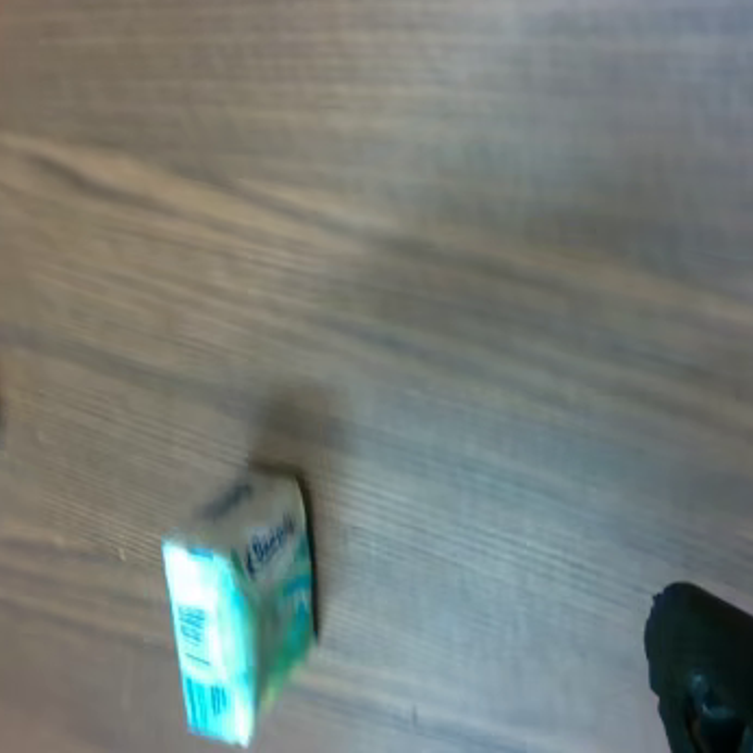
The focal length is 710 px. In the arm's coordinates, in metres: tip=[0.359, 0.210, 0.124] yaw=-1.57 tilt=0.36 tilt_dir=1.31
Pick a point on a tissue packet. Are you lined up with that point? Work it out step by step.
Tissue packet: at (238, 558)
Spot straight below the gripper: (463, 340)
Error right in the picture ≈ -0.055 m
Error up in the picture ≈ -0.061 m
Picture right, in the arm's axes = (cos(yaw), sin(yaw)) = (cos(-1.57), sin(-1.57)) = (0.001, -1.000)
Picture up, in the arm's axes = (-sin(yaw), cos(yaw)) = (1.000, 0.001)
Move = error right × picture right + error up × picture up = -0.055 × (0.001, -1.000) + (-0.061) × (1.000, 0.001) = (-0.061, 0.055) m
Goal = tip + move = (0.359, 0.210) + (-0.061, 0.055) = (0.298, 0.265) m
Length of the move = √((-0.061)² + 0.055²) = 0.082 m
Lined up (within 0.02 m)? 0.082 ≥ 0.02, so no
